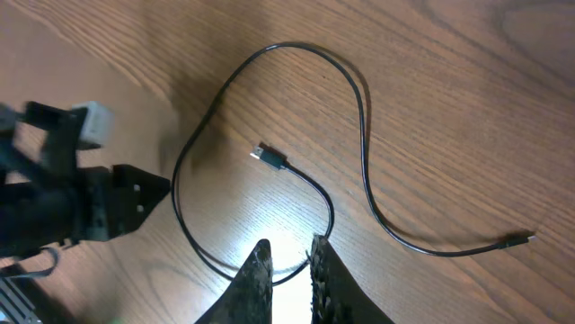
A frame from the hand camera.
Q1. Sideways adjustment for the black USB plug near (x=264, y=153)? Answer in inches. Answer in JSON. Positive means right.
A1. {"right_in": -1.0}

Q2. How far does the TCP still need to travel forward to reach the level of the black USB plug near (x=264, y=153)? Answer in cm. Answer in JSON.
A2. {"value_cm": 24.8}

